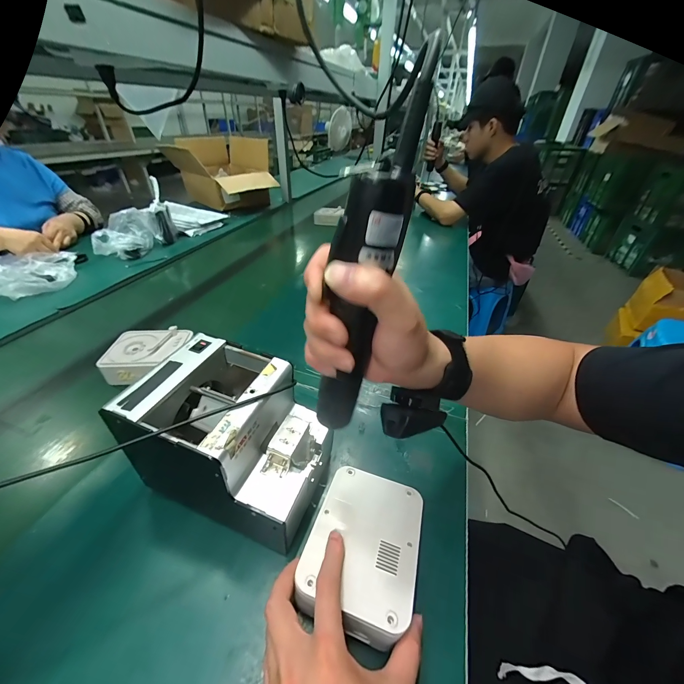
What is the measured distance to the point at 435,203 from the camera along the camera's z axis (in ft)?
4.025

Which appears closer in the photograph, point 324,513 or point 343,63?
point 324,513

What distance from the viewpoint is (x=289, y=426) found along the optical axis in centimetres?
31.3

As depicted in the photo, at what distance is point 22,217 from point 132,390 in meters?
1.145

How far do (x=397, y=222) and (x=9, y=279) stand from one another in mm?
903

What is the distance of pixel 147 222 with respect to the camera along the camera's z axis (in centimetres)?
94.1

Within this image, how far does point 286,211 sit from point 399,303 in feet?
4.832

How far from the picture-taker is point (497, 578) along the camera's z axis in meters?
0.398

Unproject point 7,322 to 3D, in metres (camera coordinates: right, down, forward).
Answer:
(-0.722, -0.041, 0.645)

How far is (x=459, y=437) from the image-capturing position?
0.410 meters

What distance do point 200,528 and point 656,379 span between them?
1.480ft

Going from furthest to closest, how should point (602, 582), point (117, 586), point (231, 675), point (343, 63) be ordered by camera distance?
point (343, 63)
point (602, 582)
point (117, 586)
point (231, 675)

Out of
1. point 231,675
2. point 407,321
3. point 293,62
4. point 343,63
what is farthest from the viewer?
point 343,63

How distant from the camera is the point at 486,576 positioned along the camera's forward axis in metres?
0.403

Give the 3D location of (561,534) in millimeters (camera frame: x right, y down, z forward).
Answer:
(770, 675, 1049)

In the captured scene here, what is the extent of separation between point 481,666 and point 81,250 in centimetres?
136.3

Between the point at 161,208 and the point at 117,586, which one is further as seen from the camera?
the point at 161,208

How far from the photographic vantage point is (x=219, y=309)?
73.5cm

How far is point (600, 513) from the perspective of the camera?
3.409ft

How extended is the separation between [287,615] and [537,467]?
1.248 metres

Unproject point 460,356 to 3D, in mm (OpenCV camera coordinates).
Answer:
(99, 12, 250)

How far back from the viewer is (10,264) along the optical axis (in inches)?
28.65

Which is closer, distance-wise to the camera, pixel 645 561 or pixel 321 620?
pixel 321 620
